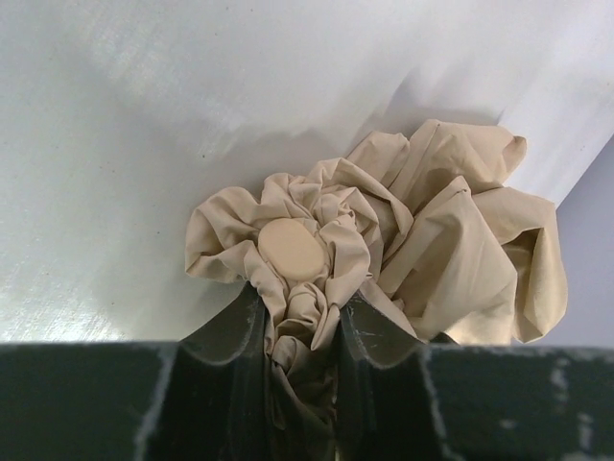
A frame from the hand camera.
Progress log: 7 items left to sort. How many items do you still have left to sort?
You have 7 items left to sort.
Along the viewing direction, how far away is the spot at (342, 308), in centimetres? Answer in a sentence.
I'd say 10.3 cm.
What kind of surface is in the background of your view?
It is a smooth, pale whitish-grey surface.
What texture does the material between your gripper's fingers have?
Crumpled and wrinkled
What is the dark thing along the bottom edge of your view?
It is your own gripper.
